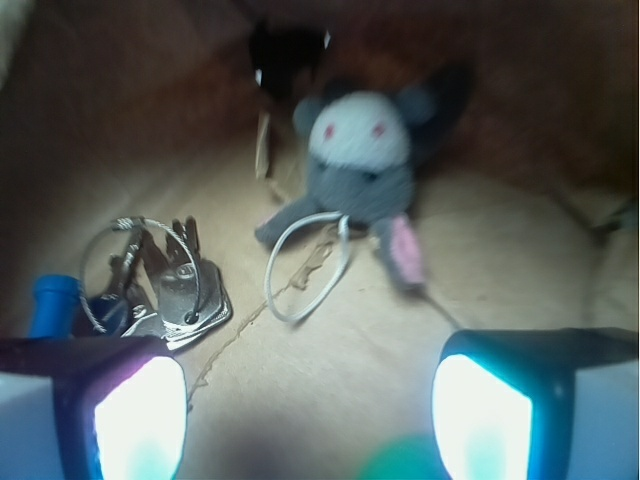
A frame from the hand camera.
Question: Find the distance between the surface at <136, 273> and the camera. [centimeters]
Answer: The surface at <136, 273> sits about 13.7 centimeters away.

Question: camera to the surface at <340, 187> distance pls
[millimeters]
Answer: Looks like 109 millimeters.

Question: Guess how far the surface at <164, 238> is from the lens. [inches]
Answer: 5.6 inches from the camera.

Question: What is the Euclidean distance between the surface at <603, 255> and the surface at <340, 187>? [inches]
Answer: Somewhere around 3.3 inches.

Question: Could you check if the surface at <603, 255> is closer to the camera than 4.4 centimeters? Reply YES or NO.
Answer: NO.

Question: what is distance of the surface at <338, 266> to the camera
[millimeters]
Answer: I'd say 122 millimeters.

